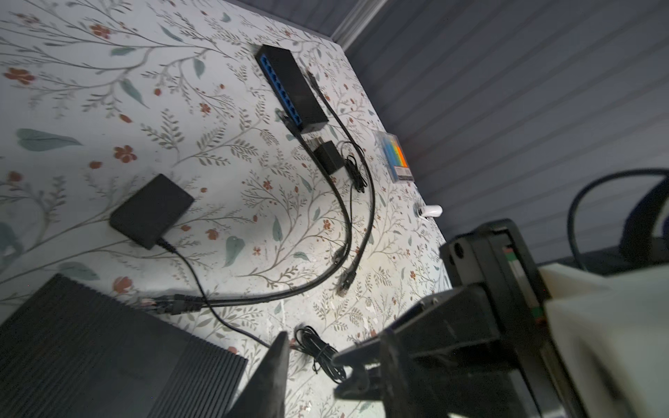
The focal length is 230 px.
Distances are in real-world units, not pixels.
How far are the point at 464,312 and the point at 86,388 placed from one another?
0.690 ft

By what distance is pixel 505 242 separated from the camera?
0.113 meters

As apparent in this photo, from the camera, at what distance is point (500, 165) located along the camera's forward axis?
59.4cm

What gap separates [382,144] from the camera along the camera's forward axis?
0.620 m

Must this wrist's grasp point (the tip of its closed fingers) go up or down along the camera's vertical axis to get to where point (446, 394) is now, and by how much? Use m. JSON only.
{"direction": "down", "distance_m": 0.022}

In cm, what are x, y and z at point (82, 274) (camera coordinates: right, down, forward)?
(-18.1, 4.4, 16.8)

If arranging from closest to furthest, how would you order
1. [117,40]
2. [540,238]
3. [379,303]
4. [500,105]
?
1. [117,40]
2. [379,303]
3. [500,105]
4. [540,238]

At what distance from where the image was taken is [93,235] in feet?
0.589

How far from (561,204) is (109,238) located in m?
0.800

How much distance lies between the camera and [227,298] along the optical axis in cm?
22.9

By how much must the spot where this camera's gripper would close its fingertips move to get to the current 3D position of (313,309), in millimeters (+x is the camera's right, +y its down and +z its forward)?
(-26, 66, 197)

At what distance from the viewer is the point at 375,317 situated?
36.4cm

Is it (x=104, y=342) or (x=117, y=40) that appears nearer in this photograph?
(x=104, y=342)

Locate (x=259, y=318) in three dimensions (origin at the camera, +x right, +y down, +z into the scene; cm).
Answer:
(-7.8, 10.6, 24.3)

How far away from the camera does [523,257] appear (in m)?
0.110

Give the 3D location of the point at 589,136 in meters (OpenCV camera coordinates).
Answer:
(0.534, -0.143, 0.493)

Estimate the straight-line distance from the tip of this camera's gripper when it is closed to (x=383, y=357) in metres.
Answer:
0.020

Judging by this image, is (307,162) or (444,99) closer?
(307,162)

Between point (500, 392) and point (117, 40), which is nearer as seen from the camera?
point (500, 392)

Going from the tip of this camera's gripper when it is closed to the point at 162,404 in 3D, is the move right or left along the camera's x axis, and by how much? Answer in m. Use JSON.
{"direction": "left", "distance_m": 0.113}

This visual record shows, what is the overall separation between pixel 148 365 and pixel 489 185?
28.43 inches

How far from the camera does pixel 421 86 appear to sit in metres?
0.639

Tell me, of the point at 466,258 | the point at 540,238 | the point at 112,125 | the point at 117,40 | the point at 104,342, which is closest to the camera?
the point at 466,258

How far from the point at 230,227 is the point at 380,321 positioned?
260mm

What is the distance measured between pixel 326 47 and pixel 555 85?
0.522 metres

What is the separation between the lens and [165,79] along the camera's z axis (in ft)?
0.877

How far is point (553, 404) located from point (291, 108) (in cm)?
40.2
